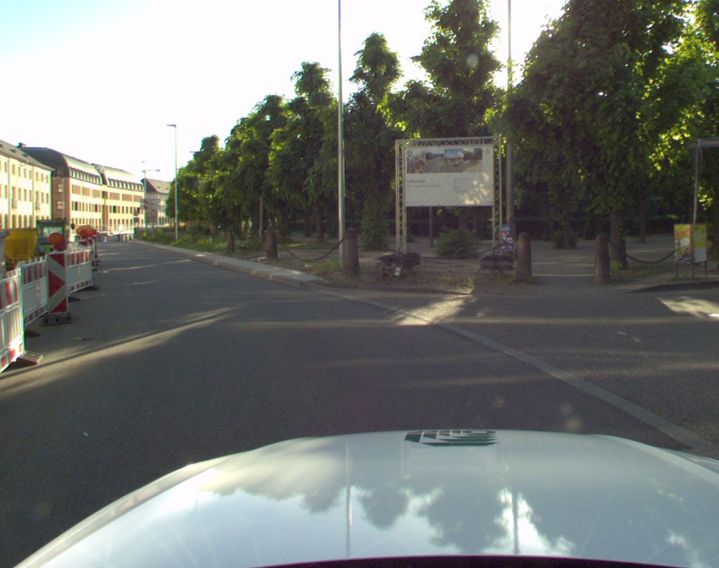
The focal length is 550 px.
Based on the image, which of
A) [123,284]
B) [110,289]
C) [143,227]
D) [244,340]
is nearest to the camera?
[244,340]

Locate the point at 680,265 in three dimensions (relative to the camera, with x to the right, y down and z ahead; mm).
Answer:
(9287, -472, 14823)

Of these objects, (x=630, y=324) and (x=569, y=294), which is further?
(x=569, y=294)

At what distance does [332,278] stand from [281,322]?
5178 millimetres

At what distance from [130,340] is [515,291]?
23.8 feet

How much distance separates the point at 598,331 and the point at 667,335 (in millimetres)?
868

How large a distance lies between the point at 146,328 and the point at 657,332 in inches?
298

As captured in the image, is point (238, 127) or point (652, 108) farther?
point (238, 127)

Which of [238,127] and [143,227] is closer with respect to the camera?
[238,127]

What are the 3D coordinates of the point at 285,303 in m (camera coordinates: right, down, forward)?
(-1.37, 0.34, 11.42)

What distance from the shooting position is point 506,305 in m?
9.63

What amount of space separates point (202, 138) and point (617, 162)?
5694cm

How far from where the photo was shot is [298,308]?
10.6 metres

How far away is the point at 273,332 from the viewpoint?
8426 millimetres

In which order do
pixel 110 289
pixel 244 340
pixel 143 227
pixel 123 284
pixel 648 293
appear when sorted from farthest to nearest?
pixel 143 227 > pixel 123 284 > pixel 110 289 > pixel 648 293 > pixel 244 340

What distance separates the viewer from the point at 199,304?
1182 cm

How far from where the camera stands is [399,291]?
12258 millimetres

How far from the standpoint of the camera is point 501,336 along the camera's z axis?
714cm

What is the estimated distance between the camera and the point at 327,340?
7667mm

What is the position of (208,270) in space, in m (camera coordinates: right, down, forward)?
(-5.09, -0.55, 20.44)

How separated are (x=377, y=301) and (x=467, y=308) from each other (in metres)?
1.99

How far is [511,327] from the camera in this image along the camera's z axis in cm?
768

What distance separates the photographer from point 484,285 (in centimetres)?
1254
